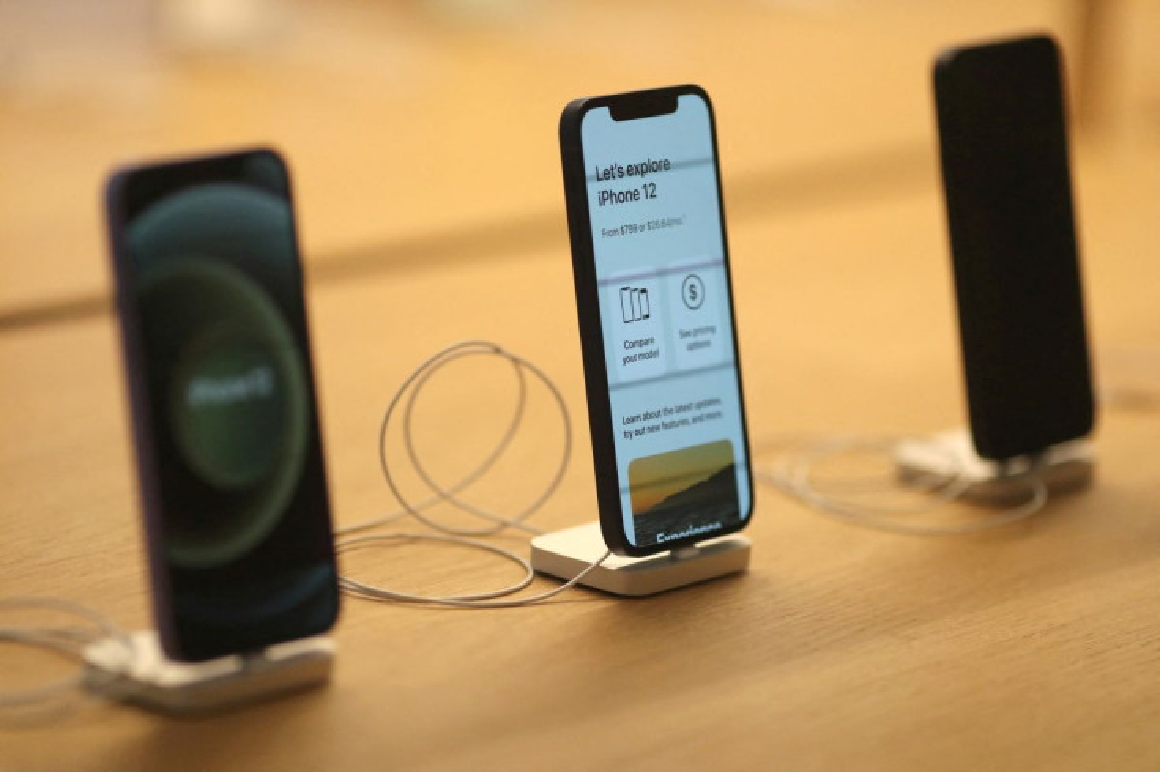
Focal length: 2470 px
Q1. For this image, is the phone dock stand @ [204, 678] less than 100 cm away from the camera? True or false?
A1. True

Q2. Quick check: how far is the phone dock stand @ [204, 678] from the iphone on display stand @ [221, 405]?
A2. Around 82 mm.

